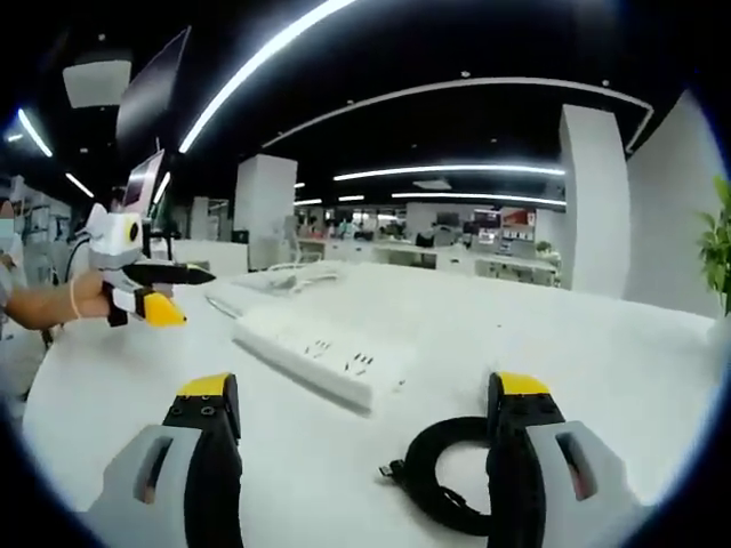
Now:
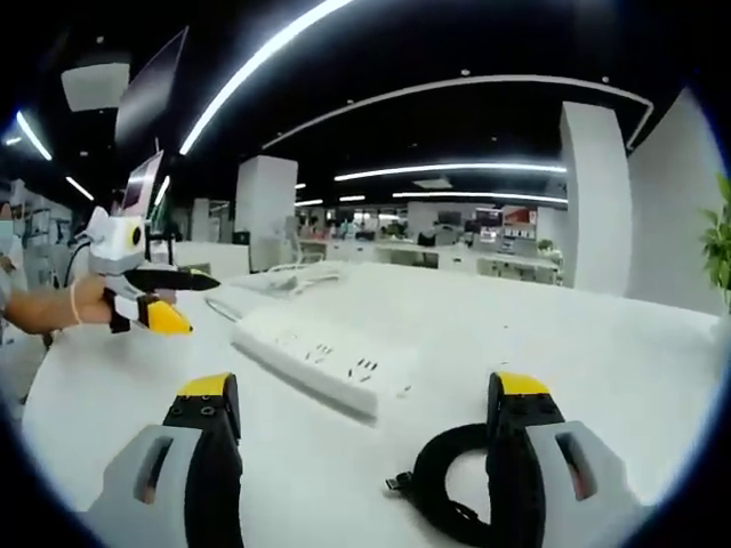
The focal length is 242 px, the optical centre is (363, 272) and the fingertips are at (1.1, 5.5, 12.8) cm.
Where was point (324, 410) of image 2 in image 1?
[322, 403]
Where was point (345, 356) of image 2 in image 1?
[342, 351]
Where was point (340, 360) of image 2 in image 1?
[338, 354]
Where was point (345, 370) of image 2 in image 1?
[342, 364]
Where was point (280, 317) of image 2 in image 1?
[279, 315]
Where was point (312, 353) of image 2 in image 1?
[311, 348]
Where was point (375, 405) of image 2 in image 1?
[370, 398]
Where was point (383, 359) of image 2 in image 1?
[378, 354]
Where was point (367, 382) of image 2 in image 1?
[362, 376]
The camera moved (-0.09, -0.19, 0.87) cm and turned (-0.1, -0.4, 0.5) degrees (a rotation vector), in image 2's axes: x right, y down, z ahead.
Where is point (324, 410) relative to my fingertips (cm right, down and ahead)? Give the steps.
Same point in image 1: (322, 403)
Lens distortion: too large to triangulate
Estimated depth: about 16.4 cm
Right of the camera: about -3.0 cm
Down from the camera: about 10.7 cm
From the fingertips = (right, down, depth) - fingertips = (-3.0, 10.7, 16.4) - (1.1, 5.5, 12.8) = (-4.1, 5.2, 3.6) cm
Between the fingers? no
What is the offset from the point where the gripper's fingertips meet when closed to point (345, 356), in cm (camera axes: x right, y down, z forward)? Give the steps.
Same point in image 1: (342, 351)
Lens distortion: small
Corrected for the turn = (342, 351) rotated by (0.1, 0.4, -0.5) degrees = (344, 351)
Disparity in y = 351 - 356 = -5 px, too small to triangulate
Estimated depth: about 20.0 cm
Right of the camera: about -1.6 cm
Down from the camera: about 7.2 cm
From the fingertips = (right, down, depth) - fingertips = (-1.6, 7.2, 20.0) - (1.1, 5.5, 12.8) = (-2.7, 1.7, 7.2) cm
Between the fingers? no
